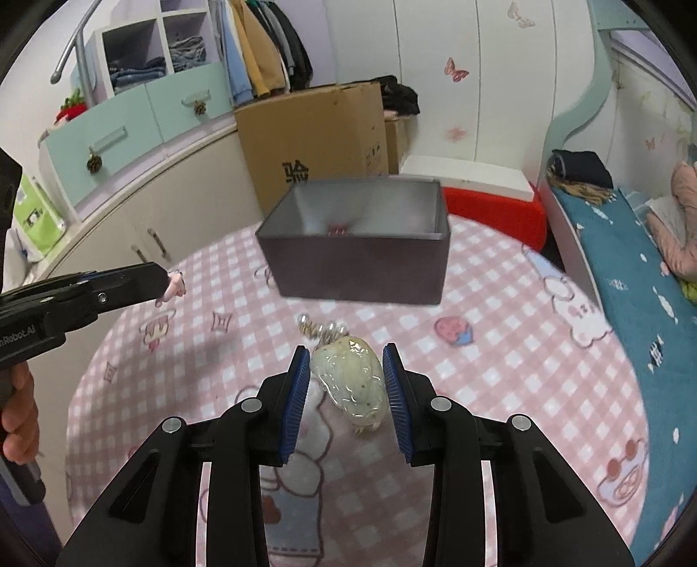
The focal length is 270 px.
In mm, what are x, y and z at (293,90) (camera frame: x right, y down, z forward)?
(-248, -986, 1048)

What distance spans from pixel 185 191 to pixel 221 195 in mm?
158

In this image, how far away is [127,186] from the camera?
0.556 metres

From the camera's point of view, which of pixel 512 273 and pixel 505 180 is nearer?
pixel 512 273

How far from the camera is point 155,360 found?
20.8cm

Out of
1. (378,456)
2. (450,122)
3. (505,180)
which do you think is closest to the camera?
(378,456)

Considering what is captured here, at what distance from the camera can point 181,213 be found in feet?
2.328

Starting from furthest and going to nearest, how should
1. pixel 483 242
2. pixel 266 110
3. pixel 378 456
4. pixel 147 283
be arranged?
pixel 266 110 > pixel 483 242 > pixel 378 456 > pixel 147 283

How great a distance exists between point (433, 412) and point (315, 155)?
85.3 cm

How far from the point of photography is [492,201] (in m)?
1.001

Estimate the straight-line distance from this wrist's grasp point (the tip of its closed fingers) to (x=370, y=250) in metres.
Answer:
0.085

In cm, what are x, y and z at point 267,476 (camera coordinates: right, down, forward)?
(-4.8, 11.7, 13.5)

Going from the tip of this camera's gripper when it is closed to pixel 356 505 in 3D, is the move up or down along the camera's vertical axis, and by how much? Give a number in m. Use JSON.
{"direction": "down", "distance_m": 0.087}

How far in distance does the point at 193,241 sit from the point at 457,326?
2.788 feet

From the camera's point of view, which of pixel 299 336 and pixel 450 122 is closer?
pixel 299 336

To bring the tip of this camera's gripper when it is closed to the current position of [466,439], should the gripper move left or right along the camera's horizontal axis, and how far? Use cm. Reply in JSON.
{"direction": "right", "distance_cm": 3.2}

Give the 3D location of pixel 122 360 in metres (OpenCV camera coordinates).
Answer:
(-0.239, 0.075, 0.211)

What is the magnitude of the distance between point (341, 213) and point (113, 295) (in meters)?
0.223

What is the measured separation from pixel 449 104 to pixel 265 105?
928mm

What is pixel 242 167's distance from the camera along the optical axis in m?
0.900

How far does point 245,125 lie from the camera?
2.517ft

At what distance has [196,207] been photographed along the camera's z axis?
76.3 cm

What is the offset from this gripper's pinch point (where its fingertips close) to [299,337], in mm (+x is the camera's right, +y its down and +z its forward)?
(-36, 1, 80)

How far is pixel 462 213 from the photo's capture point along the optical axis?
1.109 metres

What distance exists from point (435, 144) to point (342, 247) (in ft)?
4.541

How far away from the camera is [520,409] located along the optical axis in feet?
0.454

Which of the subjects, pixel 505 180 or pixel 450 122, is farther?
pixel 450 122
